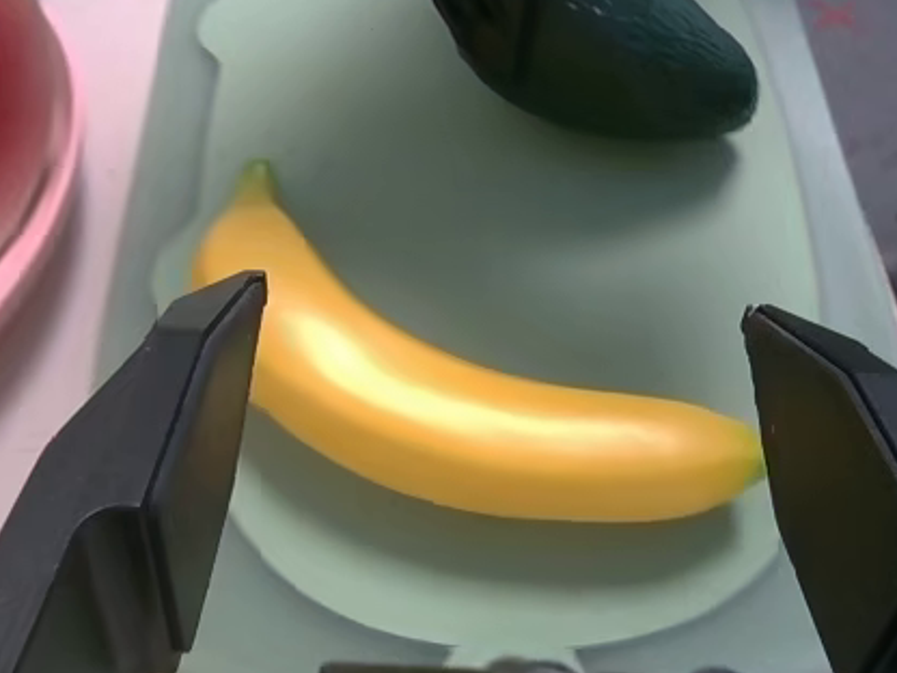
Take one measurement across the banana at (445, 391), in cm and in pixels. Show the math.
Actual span ≈ 13.4 cm
Endpoints: (197, 255), (673, 516)
Span in pixels = √((673 - 197)² + (516 - 255)²) = 543 px
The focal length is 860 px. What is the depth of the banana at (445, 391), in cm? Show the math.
Depth = focal length · actual span / span in pixels = 860 · 13.4 / 543 = 21.2 cm
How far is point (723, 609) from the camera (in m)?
0.199
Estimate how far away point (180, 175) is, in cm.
27.0
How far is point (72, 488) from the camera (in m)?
0.079
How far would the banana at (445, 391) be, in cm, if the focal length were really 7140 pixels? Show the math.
Depth = focal length · actual span / span in pixels = 7140 · 13.4 / 543 = 176.2 cm
